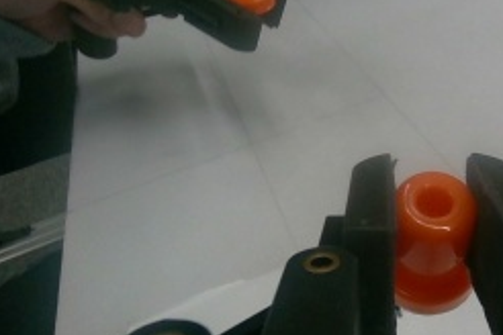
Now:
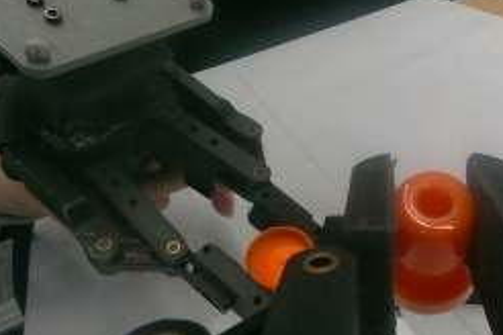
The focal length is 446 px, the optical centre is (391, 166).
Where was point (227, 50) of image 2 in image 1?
out of view
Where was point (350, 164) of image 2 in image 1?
[429, 105]
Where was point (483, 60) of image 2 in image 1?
out of view
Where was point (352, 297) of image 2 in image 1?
on the gripper
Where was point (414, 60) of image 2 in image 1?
out of view
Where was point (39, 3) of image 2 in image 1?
out of view
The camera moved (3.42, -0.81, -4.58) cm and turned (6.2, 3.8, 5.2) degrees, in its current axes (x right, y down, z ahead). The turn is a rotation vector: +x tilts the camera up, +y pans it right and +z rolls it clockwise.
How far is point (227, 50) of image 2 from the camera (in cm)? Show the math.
In image 1: out of view, so can't triangulate
Depth ≈ 55.9 cm
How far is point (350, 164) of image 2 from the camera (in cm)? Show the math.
In image 1: (429, 105)
Lens distortion: small
With the camera's turn undone = (429, 105) rotated by (-6.2, -3.8, -5.2) degrees = (396, 152)
Shift in x = 396 − 350 = 46 px
Pixels from centre = 396 − 391 = 5 px
Depth = (focal length × move right − pixels from centre × move ahead) ÷ shift = (446 × 3.42 − 5 × (-4.58)) ÷ 46 = (1525.32 − (-22.9)) ÷ 46 = 1548.22 ÷ 46 = 33.7 cm
